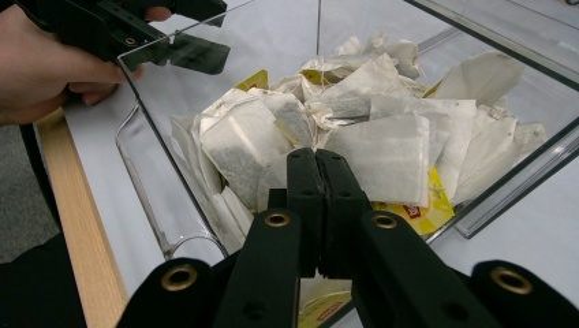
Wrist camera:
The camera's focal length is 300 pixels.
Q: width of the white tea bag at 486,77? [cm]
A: 2.1 cm
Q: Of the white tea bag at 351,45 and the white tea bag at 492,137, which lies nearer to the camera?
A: the white tea bag at 492,137
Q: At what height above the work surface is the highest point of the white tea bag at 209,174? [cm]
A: 6.8 cm
